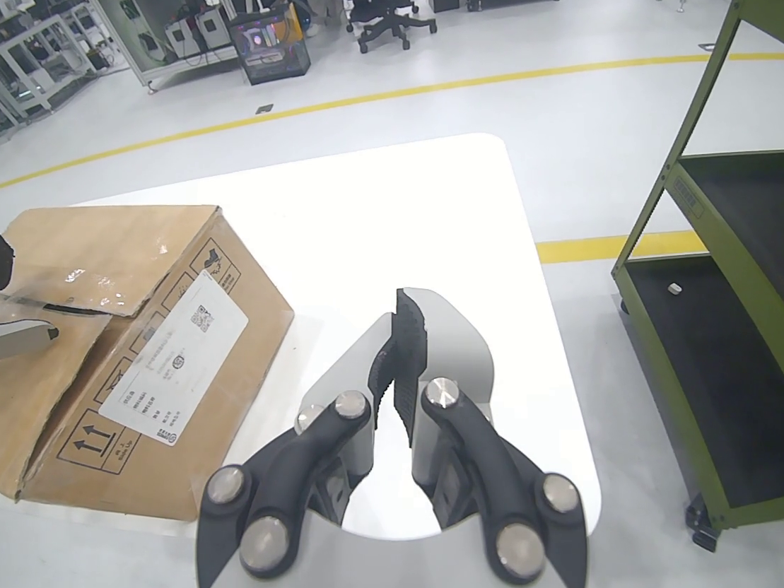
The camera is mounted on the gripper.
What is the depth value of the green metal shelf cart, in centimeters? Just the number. 74.2
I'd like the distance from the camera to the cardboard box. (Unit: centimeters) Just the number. 24.4
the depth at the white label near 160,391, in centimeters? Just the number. 25.1
